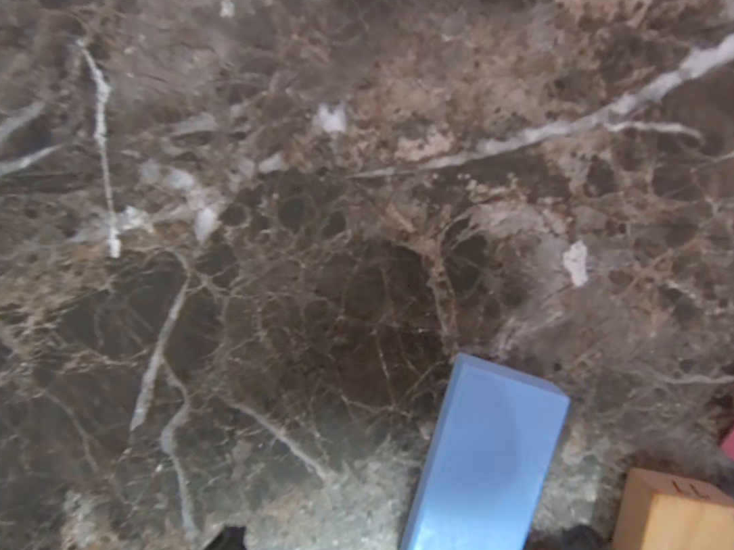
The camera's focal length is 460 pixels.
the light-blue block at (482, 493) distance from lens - 11.4 centimeters.
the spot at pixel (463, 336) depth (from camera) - 12.7 centimeters.
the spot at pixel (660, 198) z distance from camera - 11.9 centimeters.
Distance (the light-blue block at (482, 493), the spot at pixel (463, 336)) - 3.9 centimeters.
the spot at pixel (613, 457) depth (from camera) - 12.4 centimeters.
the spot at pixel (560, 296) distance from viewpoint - 12.3 centimeters.
